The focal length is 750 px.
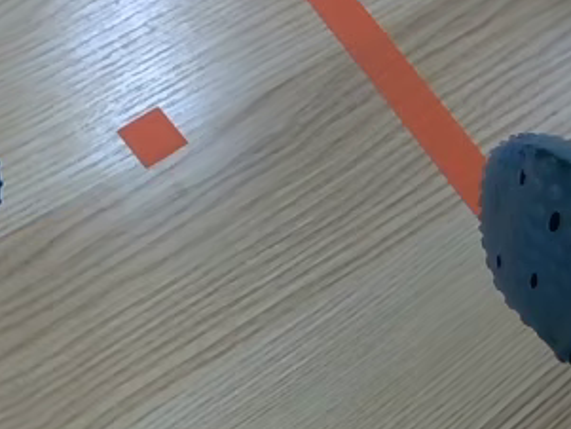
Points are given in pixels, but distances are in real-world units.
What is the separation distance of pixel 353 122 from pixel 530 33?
3.74 inches

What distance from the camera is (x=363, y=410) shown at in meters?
0.279

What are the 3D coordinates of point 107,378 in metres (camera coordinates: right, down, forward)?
(-0.063, 0.058, 0.263)

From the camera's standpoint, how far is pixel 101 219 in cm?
27.8

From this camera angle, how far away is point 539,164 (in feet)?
0.362

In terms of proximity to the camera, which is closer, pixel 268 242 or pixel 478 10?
pixel 268 242

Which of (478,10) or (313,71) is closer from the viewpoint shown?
(313,71)

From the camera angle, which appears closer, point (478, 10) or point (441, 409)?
point (441, 409)

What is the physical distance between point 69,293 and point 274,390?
0.266 ft

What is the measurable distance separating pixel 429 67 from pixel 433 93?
0.041ft

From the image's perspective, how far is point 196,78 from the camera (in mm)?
301

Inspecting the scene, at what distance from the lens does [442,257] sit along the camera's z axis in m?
0.301

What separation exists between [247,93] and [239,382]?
0.370 ft

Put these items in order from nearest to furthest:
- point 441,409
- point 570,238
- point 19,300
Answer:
point 570,238
point 19,300
point 441,409

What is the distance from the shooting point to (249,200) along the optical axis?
291 millimetres

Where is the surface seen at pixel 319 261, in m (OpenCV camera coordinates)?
(0.012, 0.017, 0.290)

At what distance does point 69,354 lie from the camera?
26.3 centimetres

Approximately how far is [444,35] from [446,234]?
0.089m

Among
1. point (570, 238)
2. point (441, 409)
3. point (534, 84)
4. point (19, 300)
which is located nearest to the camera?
point (570, 238)

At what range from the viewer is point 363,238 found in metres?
0.296

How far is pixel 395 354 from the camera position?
0.287 metres

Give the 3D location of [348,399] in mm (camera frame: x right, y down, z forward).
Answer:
(21, 65, 279)

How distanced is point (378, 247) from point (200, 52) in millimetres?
106
